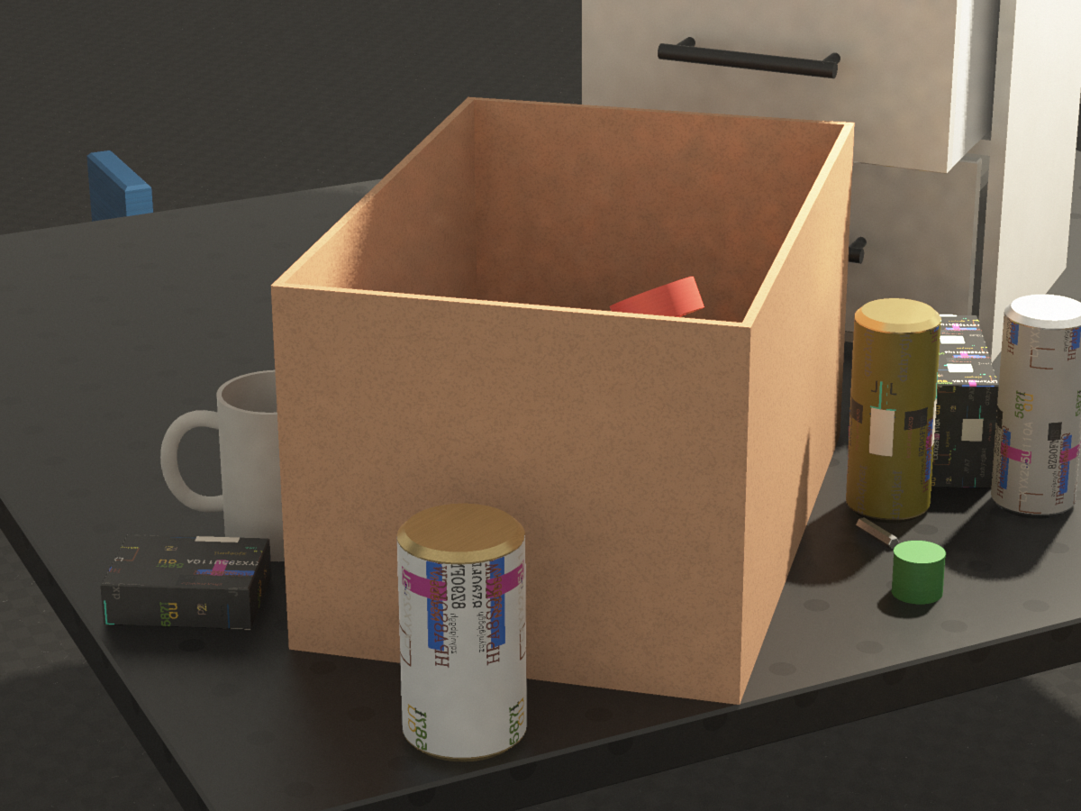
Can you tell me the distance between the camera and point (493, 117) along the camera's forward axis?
1661 millimetres

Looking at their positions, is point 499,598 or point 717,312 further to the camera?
point 717,312

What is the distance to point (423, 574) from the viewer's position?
125.7 centimetres

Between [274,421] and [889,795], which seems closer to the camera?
[274,421]

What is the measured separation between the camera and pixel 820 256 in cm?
150.3

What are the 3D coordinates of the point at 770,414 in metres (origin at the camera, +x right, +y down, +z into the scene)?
(0.126, 0.005, 1.363)

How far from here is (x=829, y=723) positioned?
1383 millimetres

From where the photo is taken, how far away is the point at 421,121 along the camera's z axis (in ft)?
14.846

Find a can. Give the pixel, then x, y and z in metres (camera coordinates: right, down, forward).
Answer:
[1039,407], at (0.308, 0.001, 1.534)

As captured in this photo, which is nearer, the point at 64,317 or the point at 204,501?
the point at 204,501

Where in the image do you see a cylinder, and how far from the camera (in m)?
[918, 572], 1.452 m

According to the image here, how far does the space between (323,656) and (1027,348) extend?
1.550 feet

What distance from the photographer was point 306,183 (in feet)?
13.732

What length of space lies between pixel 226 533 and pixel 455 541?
310 mm

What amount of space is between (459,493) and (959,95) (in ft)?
1.750

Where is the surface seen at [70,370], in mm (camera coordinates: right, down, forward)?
(-342, -25, 1805)

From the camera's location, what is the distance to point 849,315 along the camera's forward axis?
1.829m

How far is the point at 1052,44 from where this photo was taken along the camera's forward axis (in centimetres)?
182.7

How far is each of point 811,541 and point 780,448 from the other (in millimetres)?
142
